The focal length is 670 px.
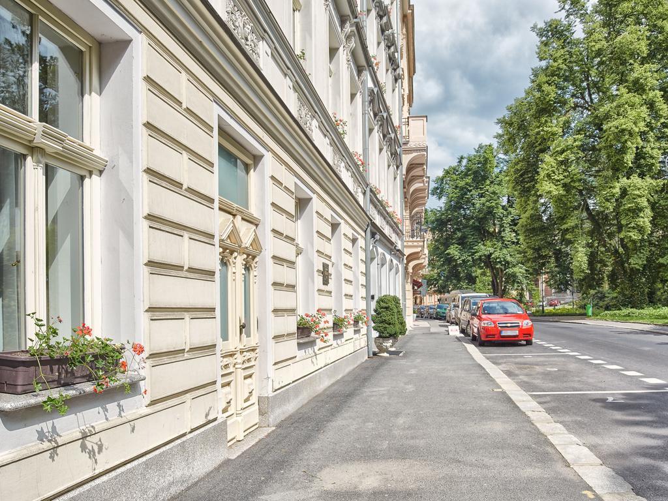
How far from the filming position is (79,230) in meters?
4.65

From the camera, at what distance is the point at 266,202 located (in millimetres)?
8547

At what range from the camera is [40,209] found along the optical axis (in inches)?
163

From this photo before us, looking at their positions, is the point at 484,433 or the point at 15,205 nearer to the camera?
the point at 15,205

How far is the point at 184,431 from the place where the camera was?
215 inches

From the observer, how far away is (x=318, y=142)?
40.3 feet

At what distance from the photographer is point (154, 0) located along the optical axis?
5.25m

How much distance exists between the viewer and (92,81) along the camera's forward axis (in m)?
4.88

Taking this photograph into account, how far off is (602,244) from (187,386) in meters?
37.3

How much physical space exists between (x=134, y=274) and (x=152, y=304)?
298 mm

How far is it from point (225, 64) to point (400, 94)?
26555 mm

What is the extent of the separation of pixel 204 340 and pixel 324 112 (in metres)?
7.62

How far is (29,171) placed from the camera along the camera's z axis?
406cm

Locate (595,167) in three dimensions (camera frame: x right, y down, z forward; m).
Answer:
(14.69, -4.67, 37.31)

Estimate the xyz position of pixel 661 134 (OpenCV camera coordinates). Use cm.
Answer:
(1698, -601, 3453)

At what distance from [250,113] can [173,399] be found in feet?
12.5

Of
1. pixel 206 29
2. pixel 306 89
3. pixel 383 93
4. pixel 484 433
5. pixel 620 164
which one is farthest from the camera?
pixel 620 164

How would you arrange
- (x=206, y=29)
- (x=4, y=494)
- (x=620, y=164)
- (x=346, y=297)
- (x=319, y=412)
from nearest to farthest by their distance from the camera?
(x=4, y=494) < (x=206, y=29) < (x=319, y=412) < (x=346, y=297) < (x=620, y=164)

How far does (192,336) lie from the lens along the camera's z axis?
227 inches

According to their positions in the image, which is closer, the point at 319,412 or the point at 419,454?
the point at 419,454

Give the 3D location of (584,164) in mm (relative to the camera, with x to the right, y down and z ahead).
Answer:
(13869, -4792, 36875)

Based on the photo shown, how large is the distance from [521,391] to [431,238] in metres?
51.1

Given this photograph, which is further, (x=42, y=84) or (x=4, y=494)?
(x=42, y=84)
